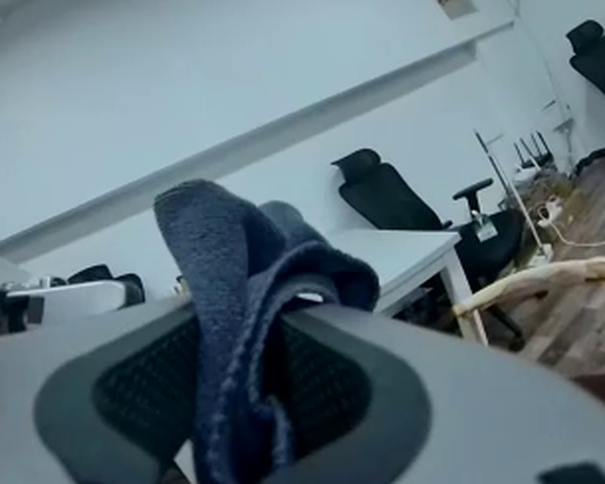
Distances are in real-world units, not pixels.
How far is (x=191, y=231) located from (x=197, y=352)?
0.041 meters

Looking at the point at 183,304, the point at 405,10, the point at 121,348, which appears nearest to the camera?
the point at 121,348

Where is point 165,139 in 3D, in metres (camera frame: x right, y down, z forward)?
(-0.724, -0.521, 1.416)

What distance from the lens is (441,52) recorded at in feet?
6.167

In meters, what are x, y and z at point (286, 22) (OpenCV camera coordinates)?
(-0.055, -1.342, 1.539)

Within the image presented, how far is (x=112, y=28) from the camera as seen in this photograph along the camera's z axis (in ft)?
4.121

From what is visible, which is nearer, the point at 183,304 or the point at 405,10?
the point at 183,304

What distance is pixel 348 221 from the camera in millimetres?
1810

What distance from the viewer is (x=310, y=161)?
5.710ft

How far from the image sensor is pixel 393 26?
1.739 metres

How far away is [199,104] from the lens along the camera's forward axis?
1447 millimetres

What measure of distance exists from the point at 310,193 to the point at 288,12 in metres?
1.173

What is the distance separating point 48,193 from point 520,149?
3344 millimetres

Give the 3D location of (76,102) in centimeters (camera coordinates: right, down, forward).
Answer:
(-126.4, -72.5, 125.5)

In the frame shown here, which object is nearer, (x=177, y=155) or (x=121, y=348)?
(x=121, y=348)

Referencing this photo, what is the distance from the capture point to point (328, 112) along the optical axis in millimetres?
1759

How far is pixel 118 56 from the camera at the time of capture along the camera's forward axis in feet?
4.232

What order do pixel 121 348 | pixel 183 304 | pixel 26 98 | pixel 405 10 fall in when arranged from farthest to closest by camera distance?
pixel 405 10
pixel 26 98
pixel 183 304
pixel 121 348

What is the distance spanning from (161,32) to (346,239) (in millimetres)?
1577

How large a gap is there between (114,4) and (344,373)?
2.199m

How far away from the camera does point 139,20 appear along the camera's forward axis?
4.255ft

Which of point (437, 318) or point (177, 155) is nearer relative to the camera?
point (177, 155)

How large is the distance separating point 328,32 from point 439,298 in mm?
1800
